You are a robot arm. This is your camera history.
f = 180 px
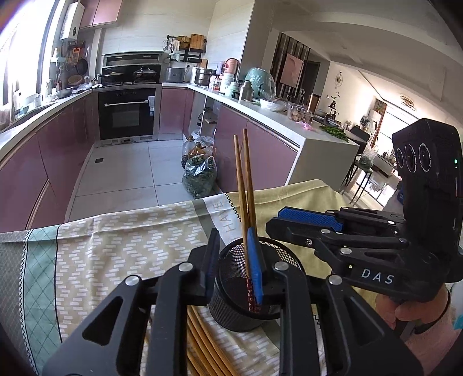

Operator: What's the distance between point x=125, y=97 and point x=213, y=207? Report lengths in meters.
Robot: 2.14 metres
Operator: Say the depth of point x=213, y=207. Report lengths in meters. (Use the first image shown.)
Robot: 0.34 metres
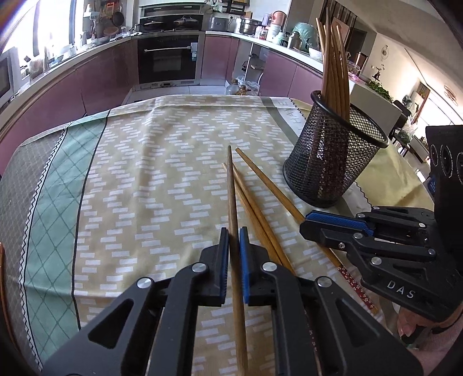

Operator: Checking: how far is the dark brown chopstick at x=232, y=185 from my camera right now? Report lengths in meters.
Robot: 0.16 metres
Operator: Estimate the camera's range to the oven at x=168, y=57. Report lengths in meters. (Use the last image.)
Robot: 1.67 metres
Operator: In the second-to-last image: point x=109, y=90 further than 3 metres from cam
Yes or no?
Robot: No
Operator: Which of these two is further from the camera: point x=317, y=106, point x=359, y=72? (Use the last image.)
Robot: Point x=359, y=72
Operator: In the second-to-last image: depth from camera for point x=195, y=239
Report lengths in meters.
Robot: 0.28 metres
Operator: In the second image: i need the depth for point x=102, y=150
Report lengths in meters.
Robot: 0.18 metres
